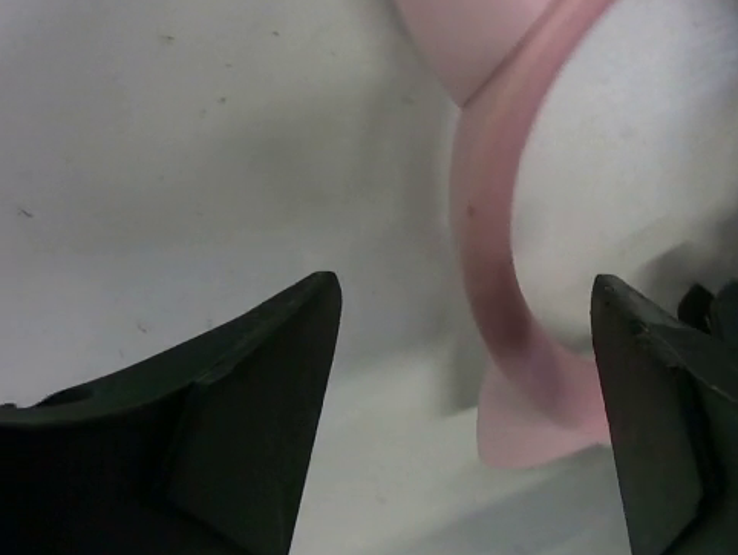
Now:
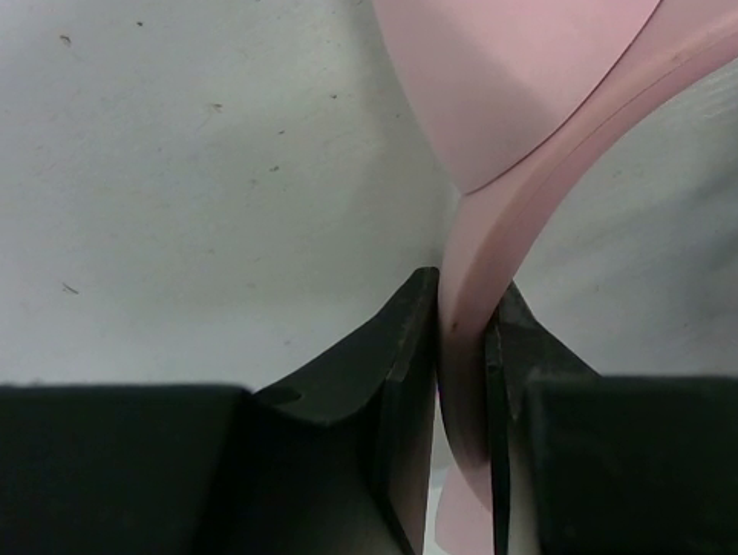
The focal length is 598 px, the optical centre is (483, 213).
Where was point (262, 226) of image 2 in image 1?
[210, 155]
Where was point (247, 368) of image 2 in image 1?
[192, 301]
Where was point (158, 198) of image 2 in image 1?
[111, 124]
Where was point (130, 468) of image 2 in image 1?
on the gripper
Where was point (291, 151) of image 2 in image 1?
[238, 83]
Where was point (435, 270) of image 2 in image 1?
moved
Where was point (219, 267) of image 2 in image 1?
[168, 196]
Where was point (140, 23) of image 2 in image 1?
out of view
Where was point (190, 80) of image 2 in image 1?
[145, 10]
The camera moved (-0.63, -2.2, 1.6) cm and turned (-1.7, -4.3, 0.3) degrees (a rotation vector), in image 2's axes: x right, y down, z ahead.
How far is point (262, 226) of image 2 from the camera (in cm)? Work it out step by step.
Match in image 1: (210, 155)
Lens distortion: small
Corrected for the turn = (210, 155) rotated by (1.7, 4.3, -0.3) degrees = (261, 140)
Disparity in y = 140 - 226 = -86 px
Pixels from centre = 140 - 213 = -73 px
Depth = (focal length * move down - pixels from centre * move ahead) / disparity = (598 * (-2.2) - (-73) * 1.6) / (-86) = (-1315.6 - (-116.8)) / (-86) = -1198.8 / (-86) = 13.9 cm
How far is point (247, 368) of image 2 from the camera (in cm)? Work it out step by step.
Match in image 1: (192, 301)
Lens distortion: small
Corrected for the turn = (192, 301) rotated by (1.7, 4.3, -0.3) degrees = (247, 282)
Disparity in y = 282 - 368 = -86 px
Pixels from centre = 282 - 213 = 69 px
Depth = (focal length * move down - pixels from centre * move ahead) / disparity = (598 * (-2.2) - 69 * 1.6) / (-86) = (-1315.6 - 110.4) / (-86) = -1426 / (-86) = 16.6 cm
